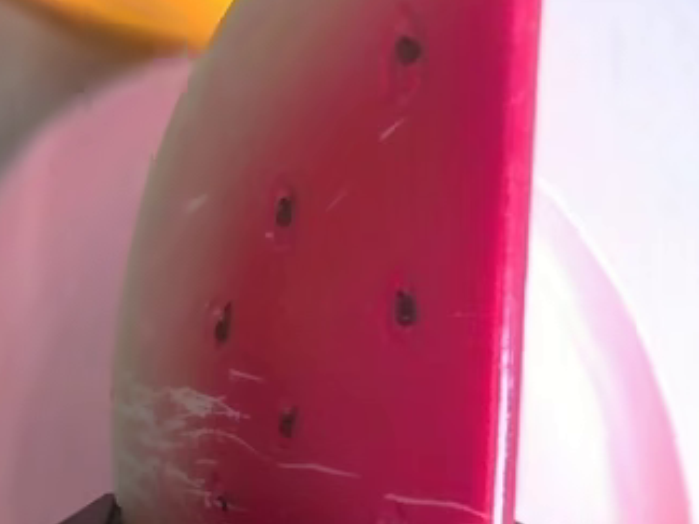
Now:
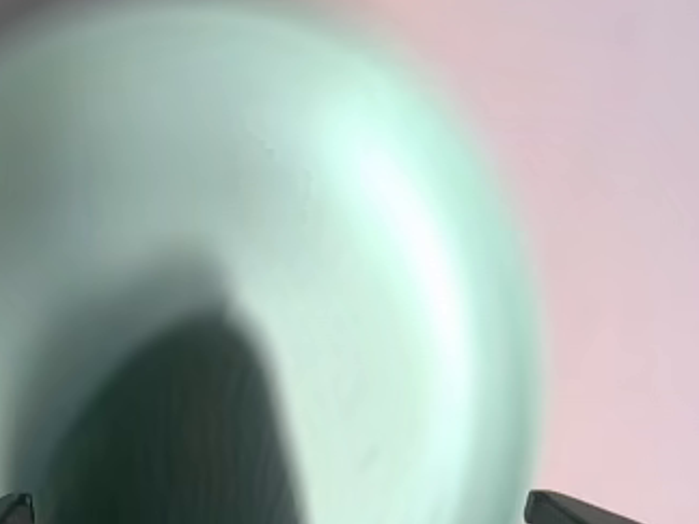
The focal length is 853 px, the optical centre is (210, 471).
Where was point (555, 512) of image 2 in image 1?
on the gripper
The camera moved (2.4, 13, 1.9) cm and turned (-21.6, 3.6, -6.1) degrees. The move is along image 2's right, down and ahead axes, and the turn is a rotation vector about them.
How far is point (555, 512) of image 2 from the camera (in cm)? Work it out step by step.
Same point in image 1: it moves with the camera, so can't triangulate
Depth ≈ 11.9 cm
